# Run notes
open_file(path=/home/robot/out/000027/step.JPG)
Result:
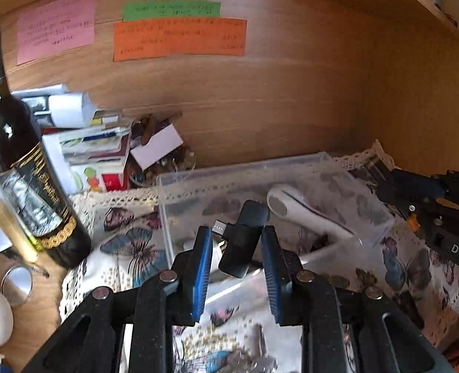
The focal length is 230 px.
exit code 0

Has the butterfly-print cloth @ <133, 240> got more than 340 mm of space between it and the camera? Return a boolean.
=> False
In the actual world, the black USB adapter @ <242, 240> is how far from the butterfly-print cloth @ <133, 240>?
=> Around 197 mm.
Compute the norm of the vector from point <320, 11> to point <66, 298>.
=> Looks like 580 mm.
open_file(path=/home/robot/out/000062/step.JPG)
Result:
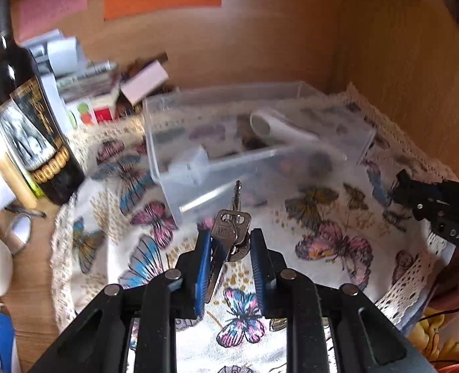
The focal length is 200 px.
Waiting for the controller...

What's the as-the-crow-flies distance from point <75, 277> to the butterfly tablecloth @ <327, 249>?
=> My estimate is 249 mm.
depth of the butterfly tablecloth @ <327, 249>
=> Depth: 177 mm.
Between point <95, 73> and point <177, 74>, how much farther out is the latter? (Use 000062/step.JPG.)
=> Roughly 142 mm.
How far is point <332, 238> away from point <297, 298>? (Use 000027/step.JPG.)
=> Straight line: 230 mm.
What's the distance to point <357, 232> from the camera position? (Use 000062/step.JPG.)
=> Estimated at 189 mm.
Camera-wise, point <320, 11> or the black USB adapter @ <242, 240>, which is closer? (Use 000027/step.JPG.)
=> The black USB adapter @ <242, 240> is closest.
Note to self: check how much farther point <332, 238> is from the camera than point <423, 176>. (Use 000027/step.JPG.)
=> Depth difference is 128 mm.
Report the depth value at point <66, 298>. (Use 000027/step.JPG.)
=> It's about 193 mm away.
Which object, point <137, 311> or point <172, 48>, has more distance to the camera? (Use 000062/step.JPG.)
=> That would be point <172, 48>.
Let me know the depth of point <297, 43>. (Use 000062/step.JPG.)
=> It's about 356 mm away.
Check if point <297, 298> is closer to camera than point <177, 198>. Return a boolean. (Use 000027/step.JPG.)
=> True
